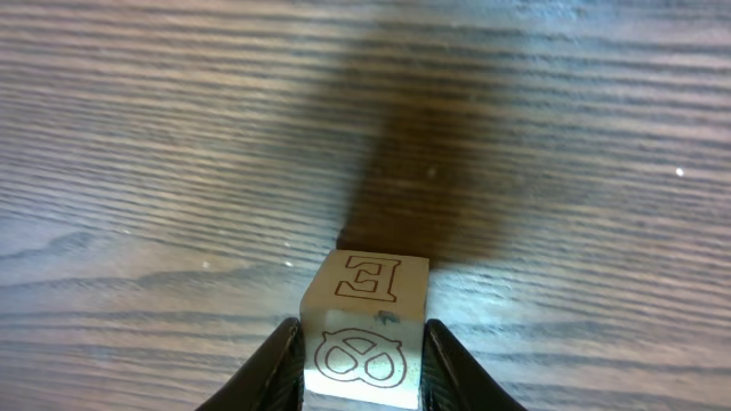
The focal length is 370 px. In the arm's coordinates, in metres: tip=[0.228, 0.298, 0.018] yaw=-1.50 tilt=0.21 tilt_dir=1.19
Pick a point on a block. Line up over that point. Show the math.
Block: pixel (363, 300)
Where the gripper would land: (361, 339)
Offset right in the picture ≈ 0.001 m
Offset up in the picture ≈ 0.013 m
Picture right, in the arm's axes = (cos(yaw), sin(yaw)) = (cos(-1.50), sin(-1.50)) = (0.071, -0.997)
Picture up, in the arm's axes = (-sin(yaw), cos(yaw)) = (0.997, 0.071)
Move = offset right · picture right + offset up · picture up = 0.001 · (0.071, -0.997) + 0.013 · (0.997, 0.071) = (0.013, 0.000) m
Target = tip + move = (0.228, 0.298) + (0.013, 0.000) = (0.241, 0.298) m
Length of the move = √(0.013² + 0.000²) = 0.013 m
Already lined up (within 0.02 m)? 0.013 < 0.02, so yes
